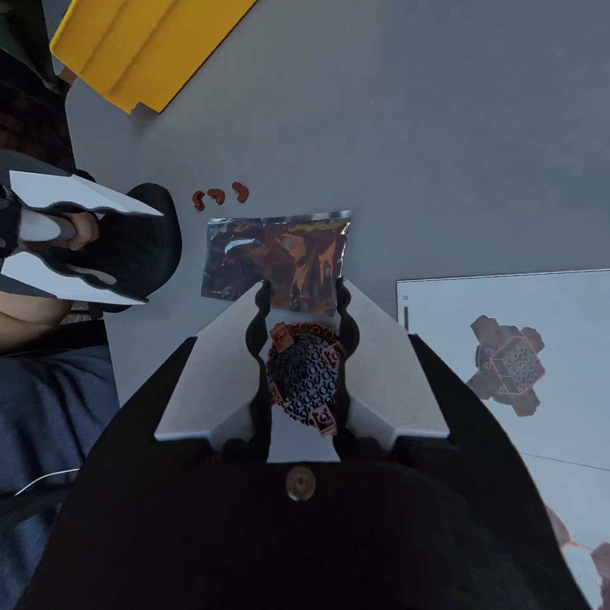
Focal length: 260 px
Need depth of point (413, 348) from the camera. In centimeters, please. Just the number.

8.8

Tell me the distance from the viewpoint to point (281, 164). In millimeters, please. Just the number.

230

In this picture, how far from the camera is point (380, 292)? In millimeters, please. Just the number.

186

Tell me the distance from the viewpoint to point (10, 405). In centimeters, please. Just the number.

30.3

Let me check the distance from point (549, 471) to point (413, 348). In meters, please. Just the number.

0.125

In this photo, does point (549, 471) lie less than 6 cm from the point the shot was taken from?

Nope.

